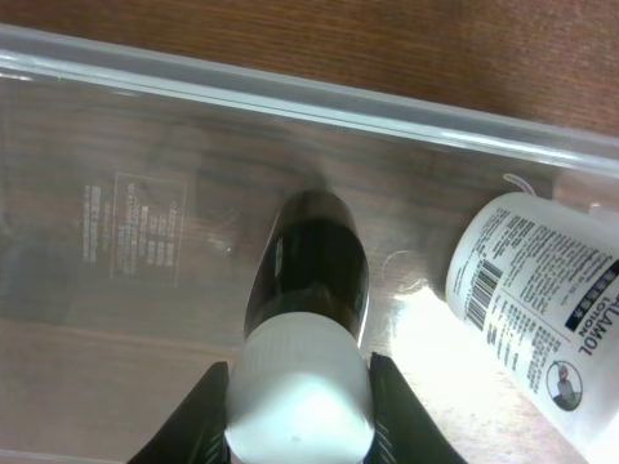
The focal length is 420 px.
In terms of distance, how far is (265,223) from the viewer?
7.33 inches

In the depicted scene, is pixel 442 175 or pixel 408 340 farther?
pixel 408 340

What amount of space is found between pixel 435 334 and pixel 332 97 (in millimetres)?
126

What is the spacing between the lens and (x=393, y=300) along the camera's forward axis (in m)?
0.21

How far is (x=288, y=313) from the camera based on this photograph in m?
0.09

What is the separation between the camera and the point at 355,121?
0.582 ft

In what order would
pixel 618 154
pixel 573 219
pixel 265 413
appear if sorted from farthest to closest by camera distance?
pixel 618 154 > pixel 573 219 > pixel 265 413

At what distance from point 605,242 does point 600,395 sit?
44 mm

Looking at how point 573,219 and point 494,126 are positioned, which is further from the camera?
point 494,126

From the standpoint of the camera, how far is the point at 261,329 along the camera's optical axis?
0.09m

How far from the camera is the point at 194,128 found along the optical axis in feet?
0.56

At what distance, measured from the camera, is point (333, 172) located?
0.601 ft

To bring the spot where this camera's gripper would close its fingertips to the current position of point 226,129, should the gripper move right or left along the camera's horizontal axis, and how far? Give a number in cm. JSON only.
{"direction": "left", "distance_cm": 2.8}

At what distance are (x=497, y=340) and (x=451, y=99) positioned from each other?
0.322 feet

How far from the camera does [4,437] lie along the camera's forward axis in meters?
0.21

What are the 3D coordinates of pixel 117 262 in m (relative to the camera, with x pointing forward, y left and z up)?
(0.184, 0.087, -0.014)

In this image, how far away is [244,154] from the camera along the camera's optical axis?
0.578 feet

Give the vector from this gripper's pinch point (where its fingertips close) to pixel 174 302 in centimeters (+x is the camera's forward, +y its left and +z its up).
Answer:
(9.8, 5.6, 0.1)

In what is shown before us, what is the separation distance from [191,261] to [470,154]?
0.13 meters

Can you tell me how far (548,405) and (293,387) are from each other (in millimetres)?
97

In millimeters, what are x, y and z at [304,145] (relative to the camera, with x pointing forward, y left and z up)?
(178, 2, 37)

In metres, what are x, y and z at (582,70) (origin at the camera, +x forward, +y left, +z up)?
(0.182, -0.114, 0.068)

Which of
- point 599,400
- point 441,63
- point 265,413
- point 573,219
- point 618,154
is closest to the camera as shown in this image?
point 265,413

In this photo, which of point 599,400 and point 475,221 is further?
point 475,221

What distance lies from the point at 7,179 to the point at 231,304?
0.365 ft

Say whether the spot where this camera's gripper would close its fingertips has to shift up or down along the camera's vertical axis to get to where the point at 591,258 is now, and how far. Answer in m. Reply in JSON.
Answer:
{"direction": "up", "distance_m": 0.027}

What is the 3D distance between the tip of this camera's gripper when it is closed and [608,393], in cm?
8.5
